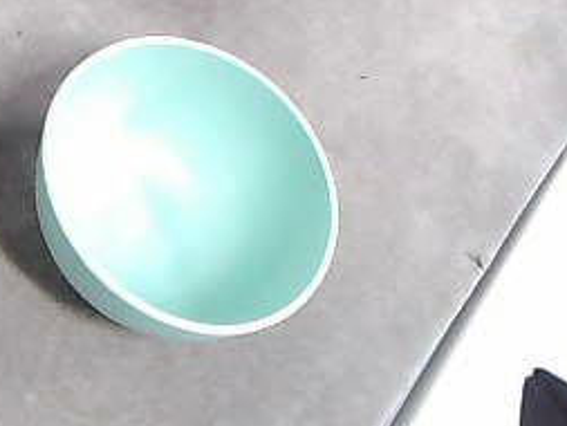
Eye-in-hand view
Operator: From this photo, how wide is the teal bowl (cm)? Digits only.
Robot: 11.8
